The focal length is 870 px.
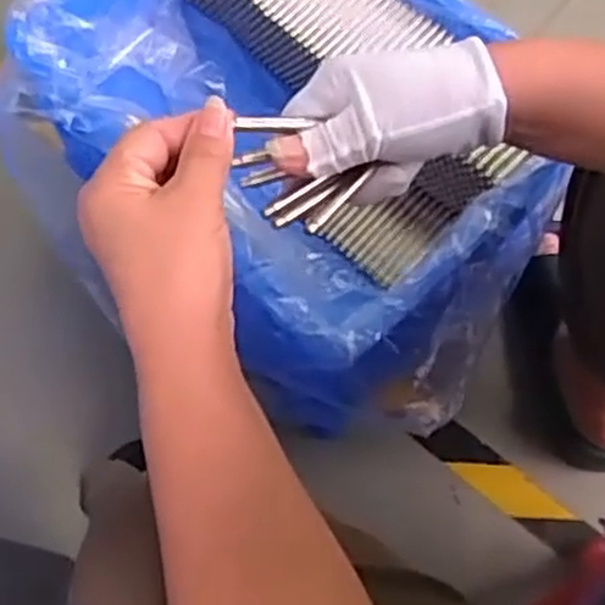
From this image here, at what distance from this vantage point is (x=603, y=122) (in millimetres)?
428

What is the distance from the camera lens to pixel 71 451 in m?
1.052

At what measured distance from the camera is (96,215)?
369mm

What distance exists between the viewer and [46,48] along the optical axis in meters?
0.685

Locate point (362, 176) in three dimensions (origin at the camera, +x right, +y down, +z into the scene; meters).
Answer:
(0.030, -0.064, 0.430)

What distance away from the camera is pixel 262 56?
0.802 metres

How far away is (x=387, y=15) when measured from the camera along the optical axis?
74.1 cm

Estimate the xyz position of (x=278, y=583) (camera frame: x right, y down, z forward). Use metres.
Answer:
(-0.010, 0.110, 0.361)

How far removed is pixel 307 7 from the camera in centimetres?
74.8

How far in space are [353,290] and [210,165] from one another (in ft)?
1.114

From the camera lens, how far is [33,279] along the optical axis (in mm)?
1011

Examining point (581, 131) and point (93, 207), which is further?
point (581, 131)

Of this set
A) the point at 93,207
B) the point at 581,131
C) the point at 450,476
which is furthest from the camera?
the point at 450,476

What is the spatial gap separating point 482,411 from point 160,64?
1.661 ft

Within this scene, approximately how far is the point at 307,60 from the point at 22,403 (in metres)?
0.549

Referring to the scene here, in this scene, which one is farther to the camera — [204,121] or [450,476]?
[450,476]

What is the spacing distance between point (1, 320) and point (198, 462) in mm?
738

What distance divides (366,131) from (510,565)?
571mm

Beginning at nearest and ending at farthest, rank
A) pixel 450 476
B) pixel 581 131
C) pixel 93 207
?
pixel 93 207 → pixel 581 131 → pixel 450 476

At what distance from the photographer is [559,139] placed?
44.0 cm

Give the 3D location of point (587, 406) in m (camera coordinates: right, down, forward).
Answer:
(0.255, 0.090, 0.819)

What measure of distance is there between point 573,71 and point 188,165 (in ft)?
0.627
